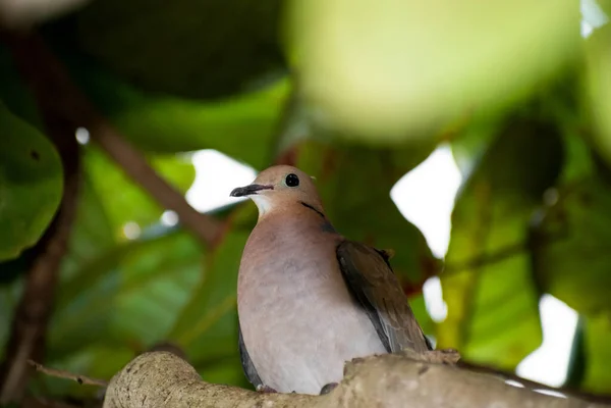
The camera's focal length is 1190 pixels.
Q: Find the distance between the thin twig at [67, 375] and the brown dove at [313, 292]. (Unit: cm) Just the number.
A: 15.3
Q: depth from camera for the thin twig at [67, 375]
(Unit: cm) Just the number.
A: 69.9
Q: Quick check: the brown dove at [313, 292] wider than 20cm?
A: No
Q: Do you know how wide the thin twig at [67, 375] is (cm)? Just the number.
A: 0.4
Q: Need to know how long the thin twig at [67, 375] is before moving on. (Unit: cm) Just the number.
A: 4.9
